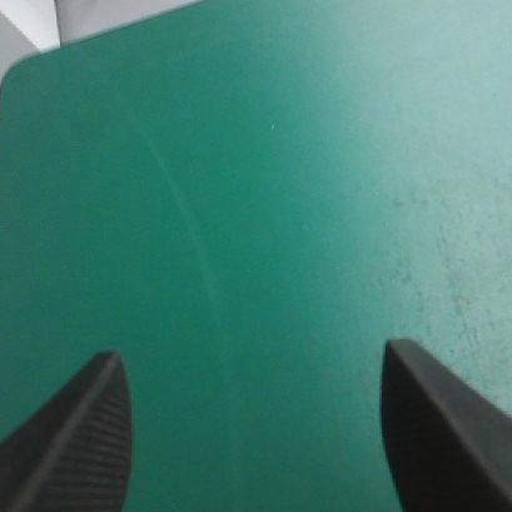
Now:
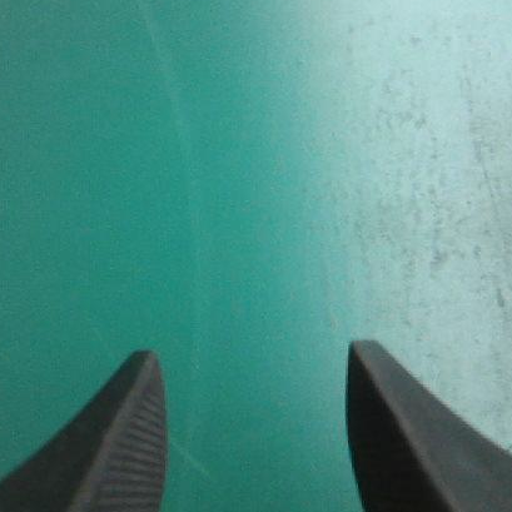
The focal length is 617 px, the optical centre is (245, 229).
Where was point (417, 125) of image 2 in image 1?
[404, 281]
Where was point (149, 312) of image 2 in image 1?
[195, 458]
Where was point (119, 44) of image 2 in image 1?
[155, 216]
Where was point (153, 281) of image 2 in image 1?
[196, 429]
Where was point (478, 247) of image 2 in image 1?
hidden
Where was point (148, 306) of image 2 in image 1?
[194, 452]
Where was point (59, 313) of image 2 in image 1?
hidden
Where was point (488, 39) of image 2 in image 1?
[459, 201]
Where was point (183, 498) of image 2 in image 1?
out of view
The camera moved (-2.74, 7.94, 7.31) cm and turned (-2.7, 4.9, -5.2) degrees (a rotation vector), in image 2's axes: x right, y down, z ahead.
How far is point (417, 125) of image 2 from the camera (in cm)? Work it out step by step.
In image 1: (404, 281)
Lens distortion: small
Without the rotation = (404, 281) rotated by (2.7, -4.9, 5.2) degrees = (345, 263)
Parallax in y = 263 - 125 = 138 px
Pixels from centre = 263 - 229 = 34 px
Depth = (focal length * move down - pixels from centre * move ahead) / parallax = (617 * 7.94 - 34 * 7.31) / 138 = (4898.98 - 248.54) / 138 = 4650.44 / 138 = 33.7 cm
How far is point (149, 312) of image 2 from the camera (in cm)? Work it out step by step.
In image 1: (195, 458)
Lens distortion: small
Without the rotation = (195, 458) rotated by (2.7, -4.9, 5.2) degrees = (123, 420)
Parallax in y = 420 - 312 = 108 px
Pixels from centre = 420 - 229 = 191 px
Depth = (focal length * move down - pixels from centre * move ahead) / parallax = (617 * 7.94 - 191 * 7.31) / 108 = (4898.98 - 1396.21) / 108 = 3502.77 / 108 = 32.4 cm
